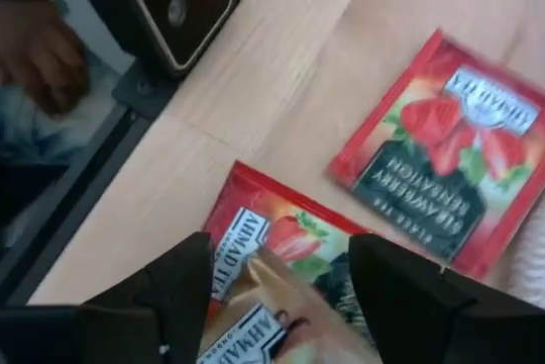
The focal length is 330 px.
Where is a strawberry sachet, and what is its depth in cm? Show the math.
Pixel: (450, 152)
Endpoints: (377, 104), (532, 204)
Span in the image = sqrt((532 - 377)^2 + (204 - 104)^2) = 184 px
Physical span: about 6.2 cm
Depth = focal length * physical span / span in the image = 330 * 6.2 / 184 = 11.1 cm
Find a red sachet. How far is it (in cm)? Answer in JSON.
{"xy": [269, 244], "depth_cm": 11.1}
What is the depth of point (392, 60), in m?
0.13
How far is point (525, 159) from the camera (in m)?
0.11
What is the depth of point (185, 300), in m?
0.07
